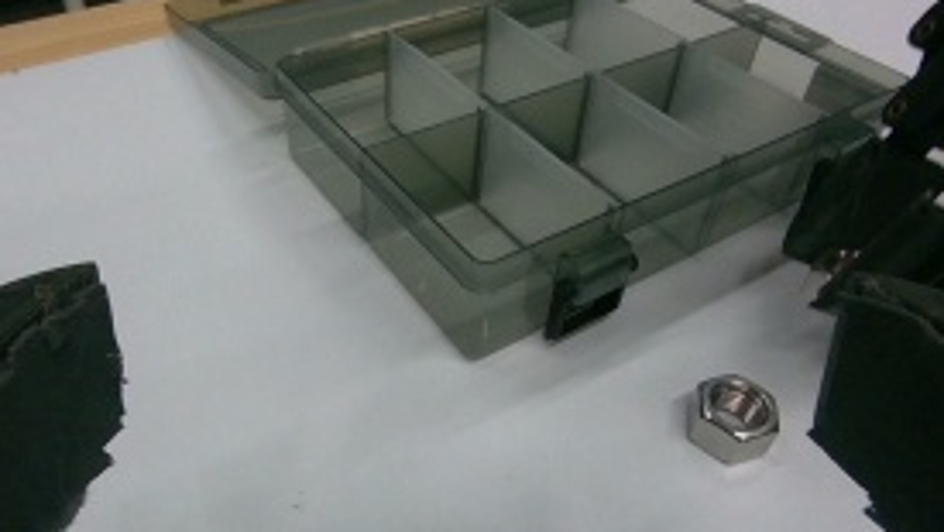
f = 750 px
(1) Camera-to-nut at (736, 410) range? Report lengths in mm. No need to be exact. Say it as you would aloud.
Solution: One hundred ninety-nine millimetres
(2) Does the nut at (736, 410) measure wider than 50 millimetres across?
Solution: No
